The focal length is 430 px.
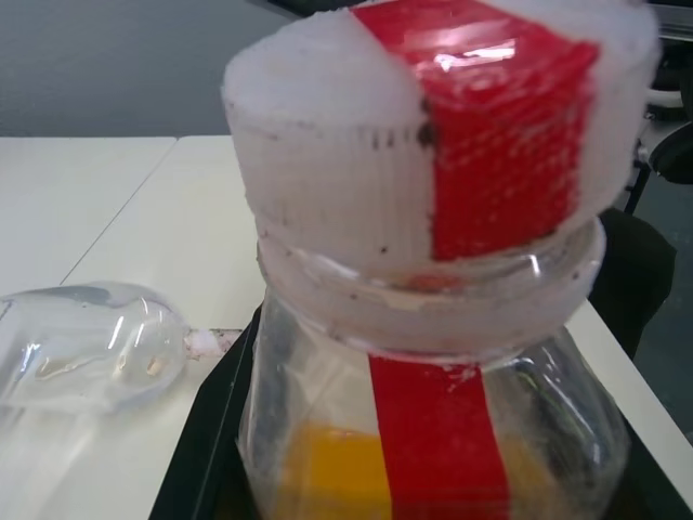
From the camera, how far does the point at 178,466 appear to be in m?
0.06

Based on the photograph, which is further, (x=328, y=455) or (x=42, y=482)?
(x=42, y=482)

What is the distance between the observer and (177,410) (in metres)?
0.23

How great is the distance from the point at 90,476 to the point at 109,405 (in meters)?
0.04

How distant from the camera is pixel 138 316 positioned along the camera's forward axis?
0.23 metres

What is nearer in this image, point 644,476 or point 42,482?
point 644,476

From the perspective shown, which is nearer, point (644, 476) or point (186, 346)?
point (644, 476)

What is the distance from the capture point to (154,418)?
8.89 inches

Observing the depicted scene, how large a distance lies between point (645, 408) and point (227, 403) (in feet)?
0.83

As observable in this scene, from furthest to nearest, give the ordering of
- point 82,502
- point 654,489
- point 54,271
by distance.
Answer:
point 54,271, point 82,502, point 654,489

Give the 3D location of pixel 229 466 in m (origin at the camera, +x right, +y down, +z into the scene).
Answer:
(-0.016, 0.028, 0.058)

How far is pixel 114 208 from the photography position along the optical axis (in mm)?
414

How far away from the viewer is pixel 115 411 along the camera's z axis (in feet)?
0.74

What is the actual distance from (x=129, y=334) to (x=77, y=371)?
0.03 meters

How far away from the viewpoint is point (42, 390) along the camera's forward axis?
225 millimetres

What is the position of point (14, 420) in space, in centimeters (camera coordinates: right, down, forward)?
(-17.9, 8.4, 22.6)

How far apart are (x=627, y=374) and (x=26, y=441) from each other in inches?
13.12

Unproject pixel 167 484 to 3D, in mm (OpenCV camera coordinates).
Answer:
(-26, 32, 60)

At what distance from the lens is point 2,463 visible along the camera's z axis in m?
0.21

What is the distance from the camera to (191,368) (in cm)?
24.8

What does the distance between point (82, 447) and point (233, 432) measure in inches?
8.04

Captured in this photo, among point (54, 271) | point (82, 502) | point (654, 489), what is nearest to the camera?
point (654, 489)

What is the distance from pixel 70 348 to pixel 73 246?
0.564 ft
